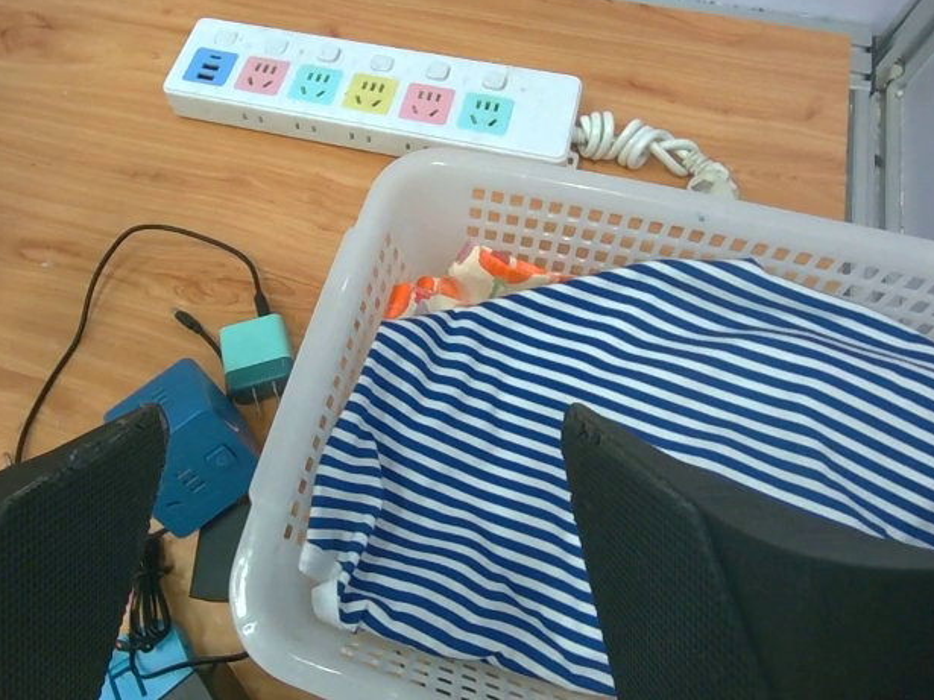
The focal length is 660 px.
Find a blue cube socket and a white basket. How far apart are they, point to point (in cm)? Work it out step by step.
Blue cube socket: at (208, 468), depth ≈ 33.3 cm
White basket: at (585, 222), depth ≈ 34.8 cm
Difference across the image ≈ 23.4 cm
Depth difference = 34.8 - 33.3 = 1.5 cm
Straight-line distance = √(difference across the image² + depth difference²) = √(23.4² + 1.5²) = 23.4 cm
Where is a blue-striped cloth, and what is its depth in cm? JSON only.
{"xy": [785, 389], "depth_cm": 32.4}
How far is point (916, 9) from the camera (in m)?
0.49
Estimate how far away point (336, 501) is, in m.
0.30
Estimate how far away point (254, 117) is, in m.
0.48
